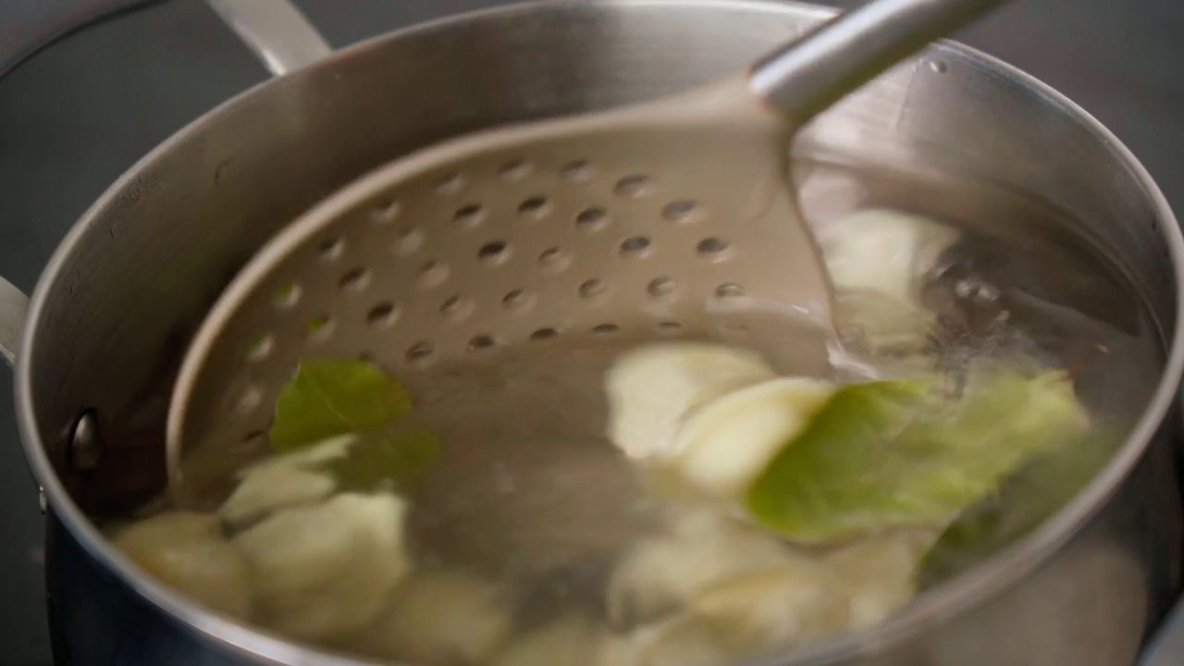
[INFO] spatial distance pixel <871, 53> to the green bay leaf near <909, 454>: 70 mm
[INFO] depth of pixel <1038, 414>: 303 mm
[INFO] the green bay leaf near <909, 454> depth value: 301 mm
